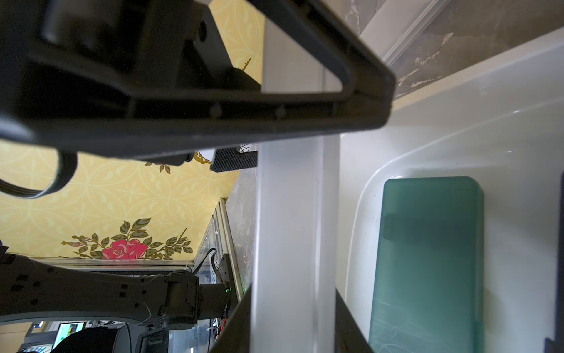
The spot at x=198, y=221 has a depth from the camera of 67 cm.
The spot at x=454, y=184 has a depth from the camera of 15 cm.
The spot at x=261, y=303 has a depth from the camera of 7 cm.
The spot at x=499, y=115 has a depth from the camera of 13 cm.
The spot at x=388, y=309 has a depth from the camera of 16 cm.
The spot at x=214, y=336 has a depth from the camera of 43 cm.
